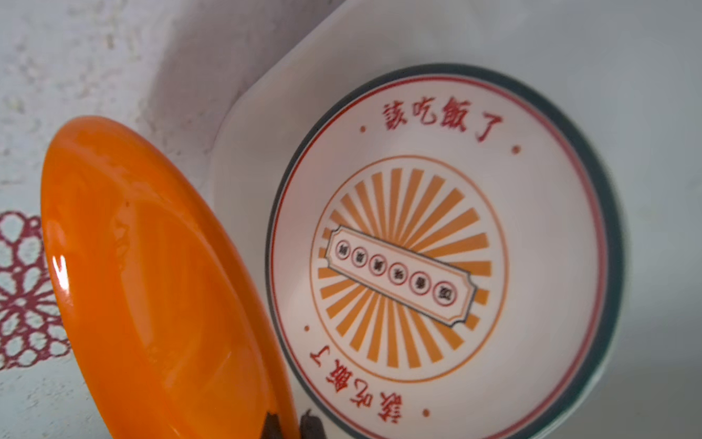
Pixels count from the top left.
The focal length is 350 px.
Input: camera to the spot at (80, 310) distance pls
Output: 134 millimeters
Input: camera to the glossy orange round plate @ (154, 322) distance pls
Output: 128 millimeters
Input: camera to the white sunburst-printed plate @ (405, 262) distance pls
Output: 192 millimeters
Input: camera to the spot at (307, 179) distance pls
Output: 230 millimeters
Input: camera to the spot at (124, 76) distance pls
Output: 192 millimeters
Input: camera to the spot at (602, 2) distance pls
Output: 194 millimeters
